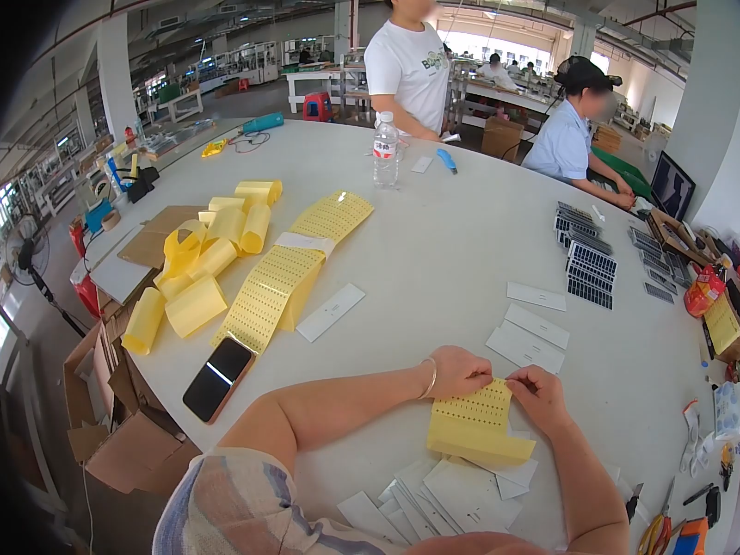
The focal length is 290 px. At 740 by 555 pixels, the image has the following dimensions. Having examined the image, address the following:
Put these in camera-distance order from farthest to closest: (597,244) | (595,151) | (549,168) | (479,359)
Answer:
(595,151) → (549,168) → (597,244) → (479,359)

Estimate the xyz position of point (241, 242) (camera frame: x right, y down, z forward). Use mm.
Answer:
(-284, -76, 578)

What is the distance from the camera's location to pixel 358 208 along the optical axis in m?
0.675

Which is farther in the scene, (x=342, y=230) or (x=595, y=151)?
(x=595, y=151)

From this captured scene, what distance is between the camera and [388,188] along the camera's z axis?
77.8 cm

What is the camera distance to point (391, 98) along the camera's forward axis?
3.062 ft

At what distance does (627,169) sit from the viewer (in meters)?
1.078

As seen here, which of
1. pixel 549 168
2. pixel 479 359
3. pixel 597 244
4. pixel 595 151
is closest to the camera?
pixel 479 359

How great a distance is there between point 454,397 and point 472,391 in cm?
2.7

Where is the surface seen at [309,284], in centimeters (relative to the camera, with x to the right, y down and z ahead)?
(-11.3, 1.3, 52.8)

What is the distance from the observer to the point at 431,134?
108.0cm

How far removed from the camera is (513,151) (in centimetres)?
257.7

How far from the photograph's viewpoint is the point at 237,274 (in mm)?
579

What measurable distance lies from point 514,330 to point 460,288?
13.3 cm

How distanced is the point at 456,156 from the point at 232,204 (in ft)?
2.594

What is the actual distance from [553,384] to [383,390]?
0.236m

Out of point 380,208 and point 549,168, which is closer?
point 380,208

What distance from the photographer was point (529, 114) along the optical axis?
3.093 metres

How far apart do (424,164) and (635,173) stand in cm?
138.9

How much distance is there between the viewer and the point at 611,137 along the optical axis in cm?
187.6

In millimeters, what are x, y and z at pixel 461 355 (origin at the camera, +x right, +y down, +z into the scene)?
(122, 106, 362)

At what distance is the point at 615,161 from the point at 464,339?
1670mm
